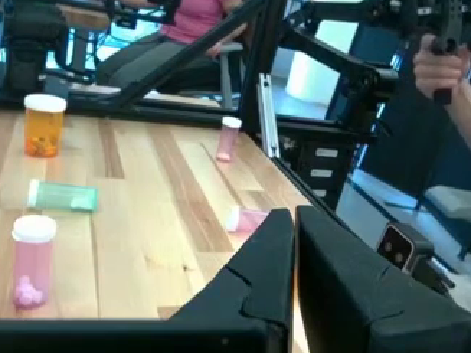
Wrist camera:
the pink bottle at x=33, y=226 lateral offset: 6.2 inches to the left
measured depth of the pink bottle at x=33, y=226: 12.4 inches
